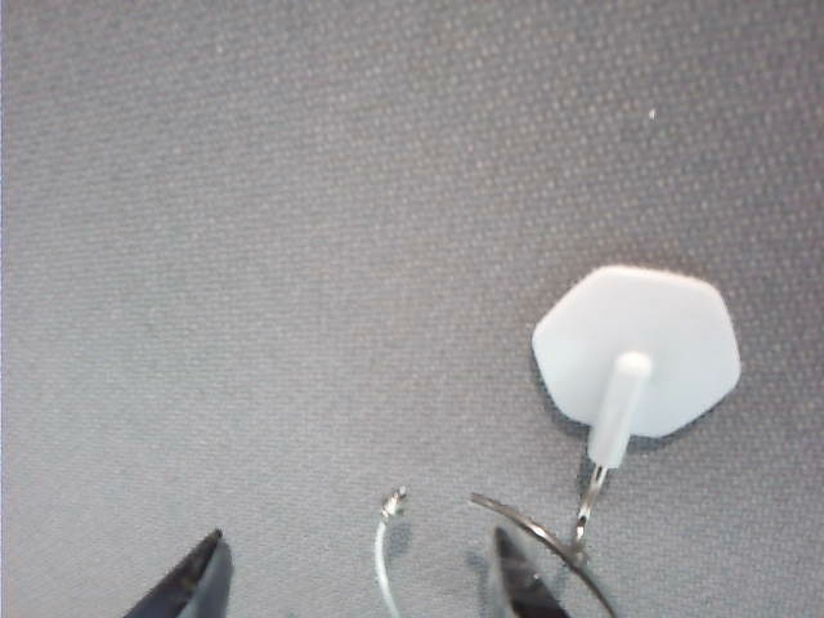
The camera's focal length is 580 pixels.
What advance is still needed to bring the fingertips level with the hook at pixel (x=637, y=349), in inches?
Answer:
About 0.5 in along the axis.
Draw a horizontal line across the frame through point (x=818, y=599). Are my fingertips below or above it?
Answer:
In the frame, the fingertips are above point (x=818, y=599).
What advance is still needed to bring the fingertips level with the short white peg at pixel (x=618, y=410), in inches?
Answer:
About 0.4 in along the axis.
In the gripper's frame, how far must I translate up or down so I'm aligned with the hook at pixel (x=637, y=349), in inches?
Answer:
Go 1.1 in up.
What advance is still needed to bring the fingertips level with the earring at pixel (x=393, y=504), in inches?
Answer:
About 0.8 in along the axis.
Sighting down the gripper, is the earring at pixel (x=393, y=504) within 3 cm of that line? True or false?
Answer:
true
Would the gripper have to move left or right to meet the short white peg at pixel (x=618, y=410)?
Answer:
My answer: right.
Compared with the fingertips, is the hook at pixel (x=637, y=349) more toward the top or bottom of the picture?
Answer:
The hook at pixel (x=637, y=349) is nearer the top of the picture than the fingertips.
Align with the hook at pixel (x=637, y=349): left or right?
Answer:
Right.
